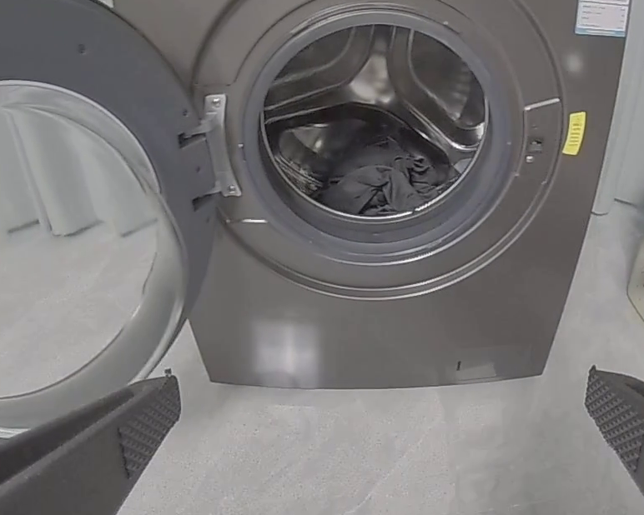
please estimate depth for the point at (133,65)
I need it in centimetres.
I'd estimate 36.4 centimetres.

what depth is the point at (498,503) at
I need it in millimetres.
Its depth is about 584 millimetres.

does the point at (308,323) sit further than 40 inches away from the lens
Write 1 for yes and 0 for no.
0

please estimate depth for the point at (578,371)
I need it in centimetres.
Estimated at 74.5 centimetres.

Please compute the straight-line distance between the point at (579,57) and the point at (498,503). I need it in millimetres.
624 millimetres or so.

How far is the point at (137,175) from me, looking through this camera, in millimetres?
Looks like 409 millimetres.

